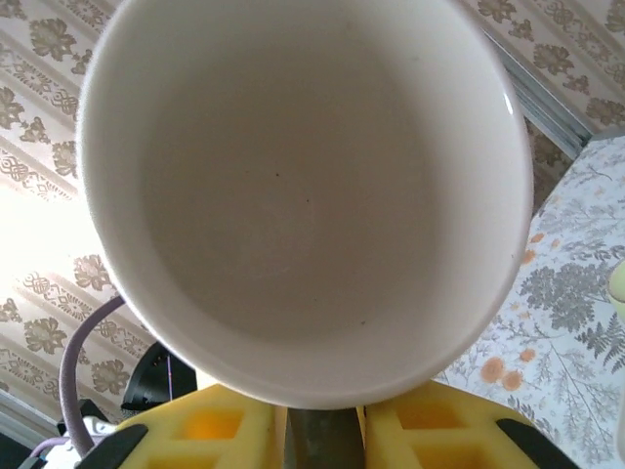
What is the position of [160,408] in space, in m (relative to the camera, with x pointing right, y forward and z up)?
(-0.028, 0.068, -0.032)

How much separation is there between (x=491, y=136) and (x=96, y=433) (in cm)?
42.0

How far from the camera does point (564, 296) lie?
0.507m

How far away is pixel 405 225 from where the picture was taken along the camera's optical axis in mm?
99

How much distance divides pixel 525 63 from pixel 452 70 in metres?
0.744

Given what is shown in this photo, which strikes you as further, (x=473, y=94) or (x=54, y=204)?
(x=54, y=204)

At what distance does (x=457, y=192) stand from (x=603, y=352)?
45.7 centimetres

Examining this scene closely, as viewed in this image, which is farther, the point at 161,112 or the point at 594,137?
the point at 594,137

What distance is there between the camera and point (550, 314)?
0.509m

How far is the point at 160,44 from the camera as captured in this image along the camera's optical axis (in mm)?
69

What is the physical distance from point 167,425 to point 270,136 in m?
0.073

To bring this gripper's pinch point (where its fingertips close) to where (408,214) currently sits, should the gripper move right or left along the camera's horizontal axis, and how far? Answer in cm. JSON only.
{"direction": "right", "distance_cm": 2.3}

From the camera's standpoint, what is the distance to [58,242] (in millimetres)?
649

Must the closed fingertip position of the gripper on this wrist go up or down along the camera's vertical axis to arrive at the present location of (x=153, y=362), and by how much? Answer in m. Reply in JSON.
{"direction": "down", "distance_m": 0.050}

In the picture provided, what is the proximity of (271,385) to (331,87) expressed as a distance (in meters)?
0.073

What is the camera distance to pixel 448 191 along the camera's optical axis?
0.297 ft

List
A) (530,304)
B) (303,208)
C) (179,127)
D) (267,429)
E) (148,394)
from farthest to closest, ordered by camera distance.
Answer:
1. (530,304)
2. (148,394)
3. (303,208)
4. (179,127)
5. (267,429)

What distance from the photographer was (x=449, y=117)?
87 millimetres

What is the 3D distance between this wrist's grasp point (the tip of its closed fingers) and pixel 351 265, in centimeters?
3.0

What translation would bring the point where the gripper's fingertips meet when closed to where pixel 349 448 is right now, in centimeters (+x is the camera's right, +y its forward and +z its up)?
(0.6, -1.6, -0.8)

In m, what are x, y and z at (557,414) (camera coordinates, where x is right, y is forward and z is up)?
(0.266, 0.415, -0.199)

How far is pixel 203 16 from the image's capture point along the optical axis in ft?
0.236

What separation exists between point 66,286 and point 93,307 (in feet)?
0.185

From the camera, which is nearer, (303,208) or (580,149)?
(303,208)

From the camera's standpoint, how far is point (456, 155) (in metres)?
0.088

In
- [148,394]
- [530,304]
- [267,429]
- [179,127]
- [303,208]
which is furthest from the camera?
[530,304]

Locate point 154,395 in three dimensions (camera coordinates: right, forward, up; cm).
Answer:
(-10.3, 24.3, -10.3)
